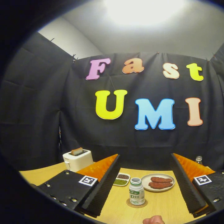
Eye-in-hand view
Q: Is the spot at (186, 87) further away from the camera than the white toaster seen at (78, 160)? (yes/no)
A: Yes.
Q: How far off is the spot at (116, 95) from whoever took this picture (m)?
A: 0.951 m.
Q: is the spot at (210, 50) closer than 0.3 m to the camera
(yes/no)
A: No.
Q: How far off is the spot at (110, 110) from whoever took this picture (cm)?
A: 94.3 cm.
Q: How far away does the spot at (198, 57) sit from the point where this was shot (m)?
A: 1.093 m.
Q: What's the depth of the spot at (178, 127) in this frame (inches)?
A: 27.4 in.
